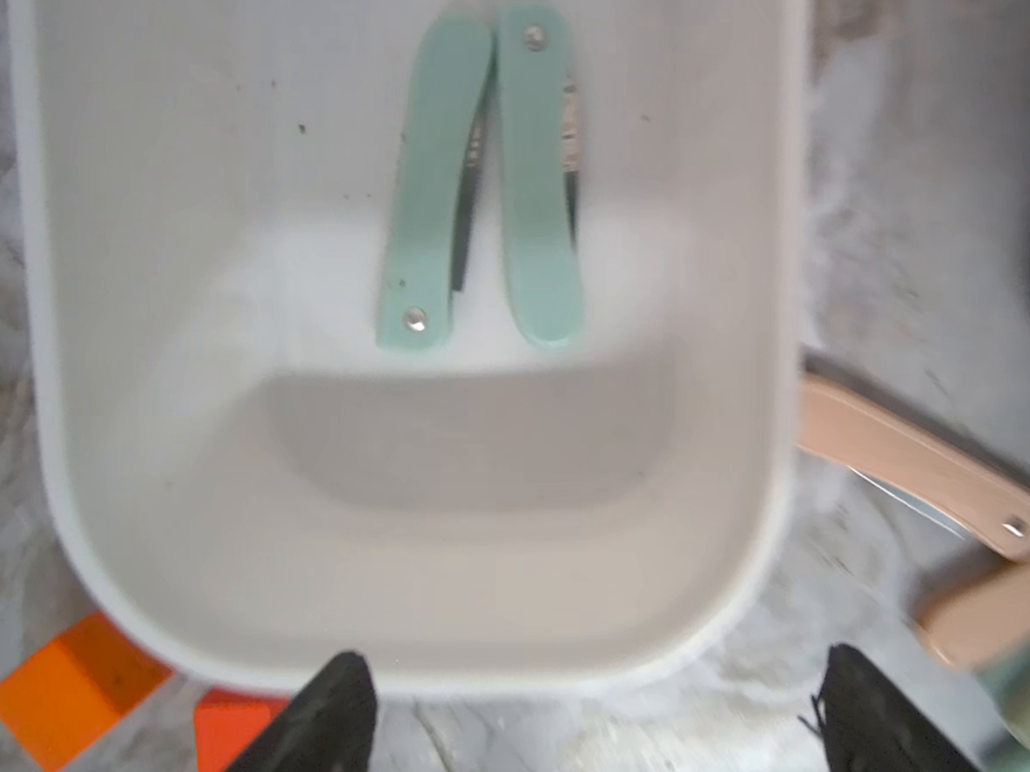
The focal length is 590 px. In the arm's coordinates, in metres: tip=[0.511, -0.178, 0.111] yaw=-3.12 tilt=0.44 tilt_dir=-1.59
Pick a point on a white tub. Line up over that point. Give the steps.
White tub: pixel (506, 515)
Spot straight below the gripper: (592, 499)
Offset right in the picture ≈ -0.028 m
Offset up in the picture ≈ -0.005 m
Picture right, in the arm's axes = (cos(yaw), sin(yaw)) = (cos(-3.12), sin(-3.12)) = (-1.000, -0.022)
Picture up, in the arm's axes = (-sin(yaw), cos(yaw)) = (0.022, -1.000)
Move = offset right × picture right + offset up × picture up = -0.028 × (-1.000, -0.022) + (-0.005) × (0.022, -1.000) = (0.028, 0.006) m
Goal = tip + move = (0.511, -0.178) + (0.028, 0.006) = (0.539, -0.172) m
Length of the move = √(0.028² + 0.006²) = 0.029 m
Lined up before the move (within 0.02 m)? 0.029 ≥ 0.02, so no
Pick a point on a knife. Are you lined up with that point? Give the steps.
Knife: pixel (912, 465)
Spot straight below the gripper: (592, 499)
Offset right in the picture ≈ 0.100 m
Offset up in the picture ≈ 0.012 m
Picture right, in the arm's axes = (cos(yaw), sin(yaw)) = (cos(-3.12), sin(-3.12)) = (-1.000, -0.022)
Picture up, in the arm's axes = (-sin(yaw), cos(yaw)) = (0.022, -1.000)
Move = offset right × picture right + offset up × picture up = 0.100 × (-1.000, -0.022) + 0.012 × (0.022, -1.000) = (-0.100, -0.014) m
Goal = tip + move = (0.511, -0.178) + (-0.100, -0.014) = (0.411, -0.192) m
Length of the move = √((-0.100)² + (-0.014)²) = 0.101 m
Lined up (within 0.02 m)? 0.101 ≥ 0.02, so no
